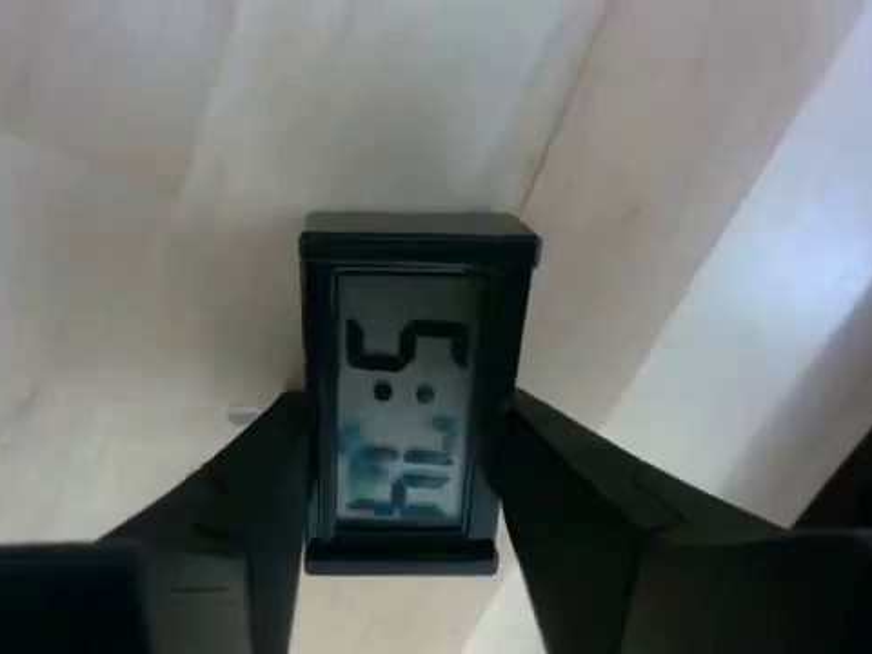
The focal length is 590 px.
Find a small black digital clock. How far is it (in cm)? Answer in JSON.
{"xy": [415, 275], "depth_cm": 8.6}
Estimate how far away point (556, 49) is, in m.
0.086
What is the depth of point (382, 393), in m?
0.093
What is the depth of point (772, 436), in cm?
11.3
